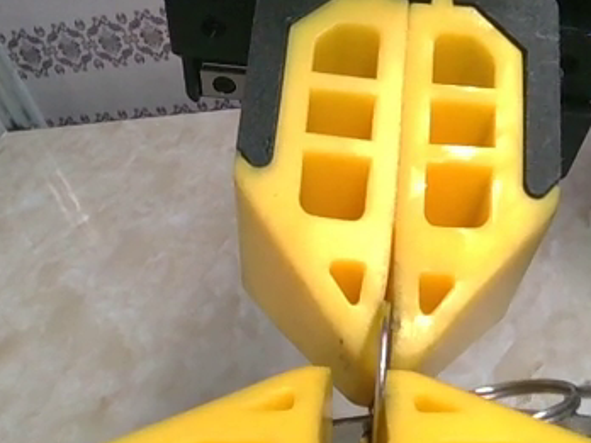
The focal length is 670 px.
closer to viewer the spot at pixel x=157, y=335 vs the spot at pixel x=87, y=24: spot at pixel x=157, y=335
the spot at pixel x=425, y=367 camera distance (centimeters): 9.9
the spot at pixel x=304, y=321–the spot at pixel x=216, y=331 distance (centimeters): 42.3
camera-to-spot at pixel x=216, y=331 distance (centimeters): 51.7
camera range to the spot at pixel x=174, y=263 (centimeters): 59.1
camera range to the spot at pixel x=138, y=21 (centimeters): 81.1
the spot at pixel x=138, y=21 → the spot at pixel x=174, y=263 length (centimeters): 36.6
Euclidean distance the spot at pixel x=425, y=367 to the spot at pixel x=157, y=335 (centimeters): 45.4
